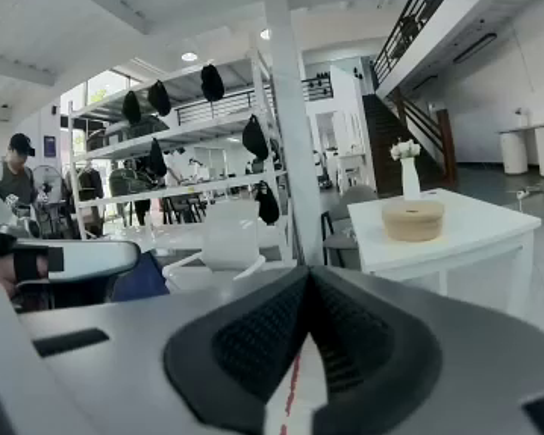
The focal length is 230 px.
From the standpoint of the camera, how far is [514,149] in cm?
220.7

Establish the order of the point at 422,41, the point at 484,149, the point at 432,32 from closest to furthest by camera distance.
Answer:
the point at 432,32 < the point at 422,41 < the point at 484,149

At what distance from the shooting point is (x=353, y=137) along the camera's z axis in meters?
3.82

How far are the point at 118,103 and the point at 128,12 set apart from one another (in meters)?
1.04

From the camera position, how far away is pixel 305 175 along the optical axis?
180.3cm

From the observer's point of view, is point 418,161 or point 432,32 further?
point 418,161

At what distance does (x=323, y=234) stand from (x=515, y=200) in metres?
2.19

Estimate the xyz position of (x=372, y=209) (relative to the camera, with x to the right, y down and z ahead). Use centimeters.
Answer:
(51.1, -2.4, 111.4)

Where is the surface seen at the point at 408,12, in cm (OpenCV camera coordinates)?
(276.2, -412.0, 292.6)

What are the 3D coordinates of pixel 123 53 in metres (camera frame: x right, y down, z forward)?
(-1.874, -1.791, 2.077)

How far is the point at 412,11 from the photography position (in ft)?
8.86

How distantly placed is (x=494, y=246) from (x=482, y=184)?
10.786 feet

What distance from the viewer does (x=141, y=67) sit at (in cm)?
325.2

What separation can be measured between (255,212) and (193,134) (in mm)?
805

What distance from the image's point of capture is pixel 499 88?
221.8cm

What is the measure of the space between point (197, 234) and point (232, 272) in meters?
0.52

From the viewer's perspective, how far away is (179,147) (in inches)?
85.33

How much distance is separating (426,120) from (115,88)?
238.40 inches

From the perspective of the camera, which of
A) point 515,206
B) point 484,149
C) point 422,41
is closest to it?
point 515,206

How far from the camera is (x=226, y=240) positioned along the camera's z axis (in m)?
1.45

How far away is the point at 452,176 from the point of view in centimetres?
312.6

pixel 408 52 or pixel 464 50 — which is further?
pixel 408 52

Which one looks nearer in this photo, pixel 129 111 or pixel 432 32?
pixel 129 111
